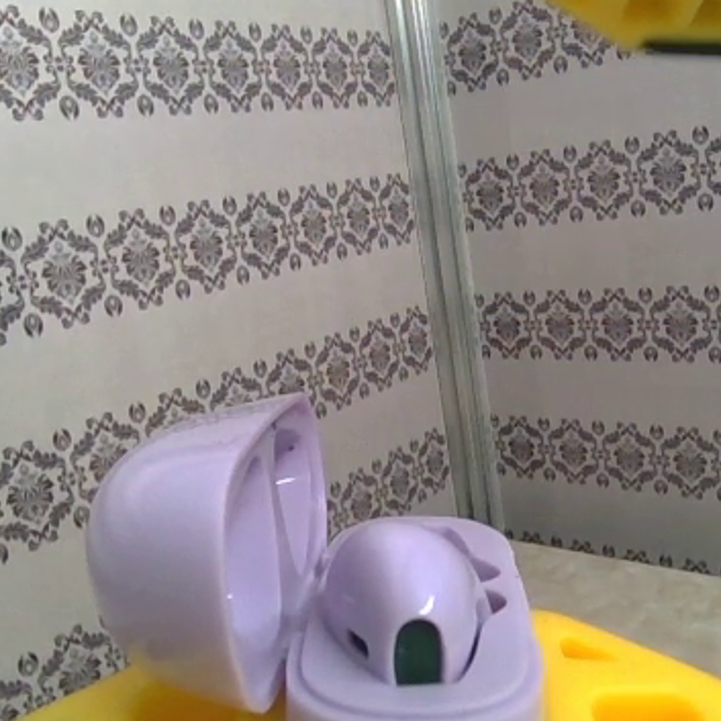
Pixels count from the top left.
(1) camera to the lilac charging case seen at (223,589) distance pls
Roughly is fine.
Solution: 0.06 m
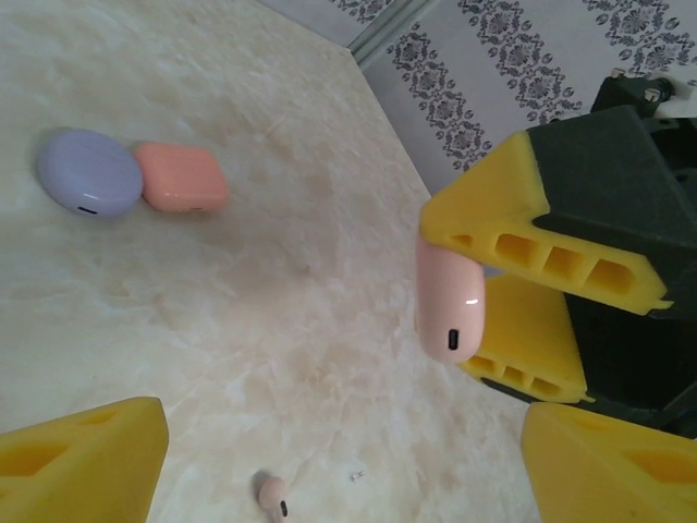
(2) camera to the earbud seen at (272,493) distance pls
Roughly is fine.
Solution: 0.22 m
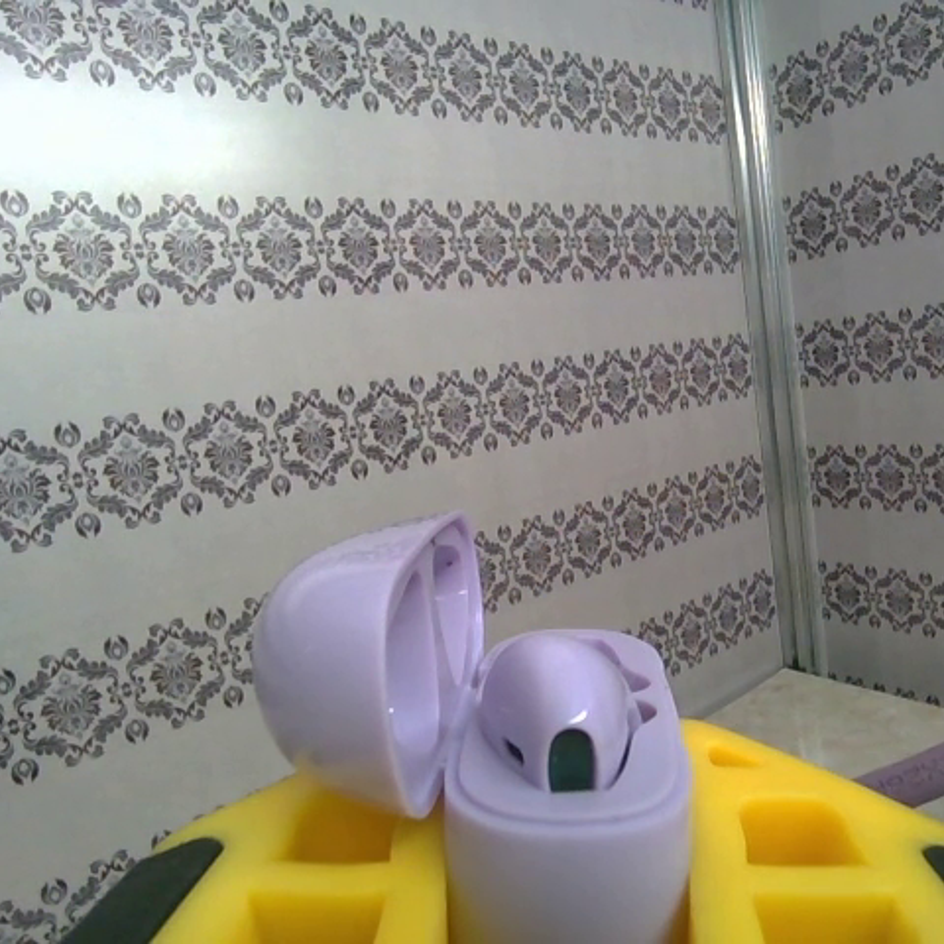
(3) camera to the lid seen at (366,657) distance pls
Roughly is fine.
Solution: 0.06 m
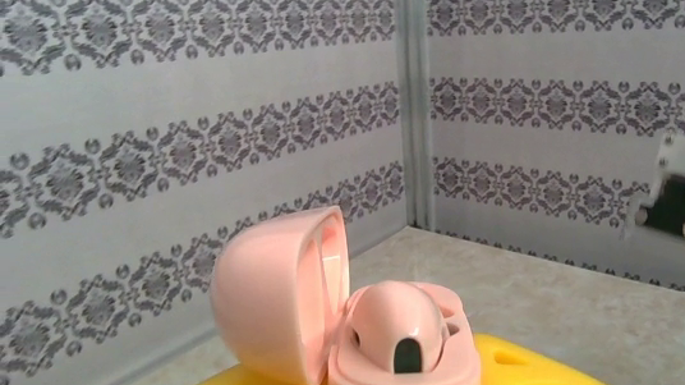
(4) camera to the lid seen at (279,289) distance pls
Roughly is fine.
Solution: 0.06 m
